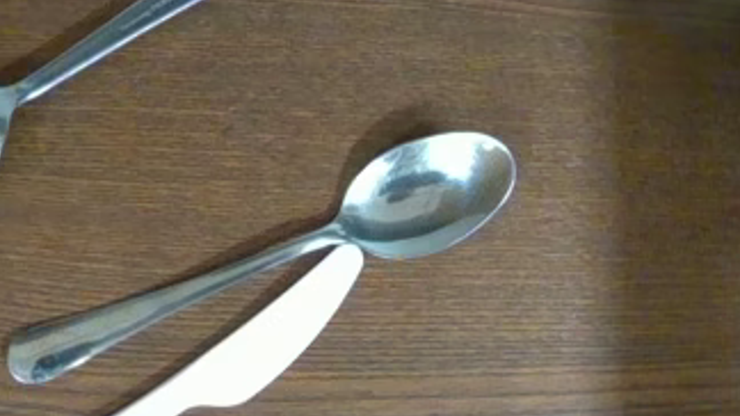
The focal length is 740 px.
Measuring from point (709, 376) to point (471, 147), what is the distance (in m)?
0.126

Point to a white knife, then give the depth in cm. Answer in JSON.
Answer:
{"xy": [161, 414], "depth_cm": 25.7}

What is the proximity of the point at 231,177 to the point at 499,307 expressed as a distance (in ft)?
0.366

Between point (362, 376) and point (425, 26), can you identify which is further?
point (425, 26)

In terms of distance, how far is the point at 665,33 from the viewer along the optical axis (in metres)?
0.313

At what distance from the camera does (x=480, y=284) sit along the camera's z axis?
0.285 m

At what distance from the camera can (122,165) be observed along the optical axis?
0.879 ft

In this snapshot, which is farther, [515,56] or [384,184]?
[515,56]

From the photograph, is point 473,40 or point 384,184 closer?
point 384,184

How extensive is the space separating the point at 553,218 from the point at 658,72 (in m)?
0.075

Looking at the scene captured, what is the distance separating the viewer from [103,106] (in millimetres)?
270

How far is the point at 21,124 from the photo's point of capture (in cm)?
26.4

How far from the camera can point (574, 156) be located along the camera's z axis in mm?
299

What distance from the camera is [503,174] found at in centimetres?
29.3

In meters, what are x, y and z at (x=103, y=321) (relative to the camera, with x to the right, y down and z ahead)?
(-0.096, 0.041, 0.258)

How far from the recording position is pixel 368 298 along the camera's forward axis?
277mm

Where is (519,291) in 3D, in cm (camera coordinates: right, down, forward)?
(5.5, 3.2, 28.7)
